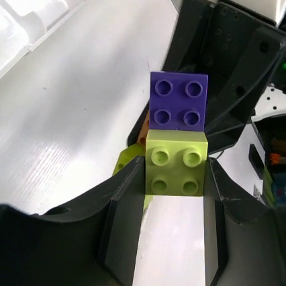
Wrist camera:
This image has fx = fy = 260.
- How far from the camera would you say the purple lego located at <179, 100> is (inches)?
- 5.7 in
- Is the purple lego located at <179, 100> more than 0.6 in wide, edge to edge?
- yes
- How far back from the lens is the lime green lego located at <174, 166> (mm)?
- 136 mm
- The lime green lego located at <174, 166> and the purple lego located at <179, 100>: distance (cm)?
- 3.6 cm
